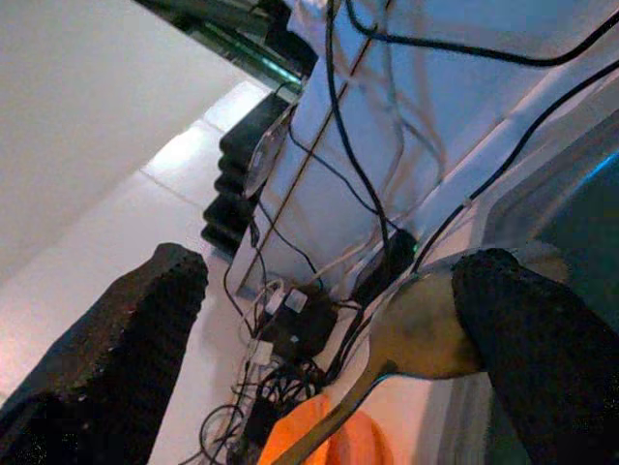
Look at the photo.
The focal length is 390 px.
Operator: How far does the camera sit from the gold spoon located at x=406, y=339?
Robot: Approximately 11.3 cm
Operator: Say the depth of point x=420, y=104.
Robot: Approximately 38.8 cm
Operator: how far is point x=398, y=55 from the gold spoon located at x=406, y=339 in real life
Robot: Approximately 31.7 cm
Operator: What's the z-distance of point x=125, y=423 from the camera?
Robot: Approximately 6.3 cm
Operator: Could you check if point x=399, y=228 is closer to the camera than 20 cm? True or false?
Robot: False
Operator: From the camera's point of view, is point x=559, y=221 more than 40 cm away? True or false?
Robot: False
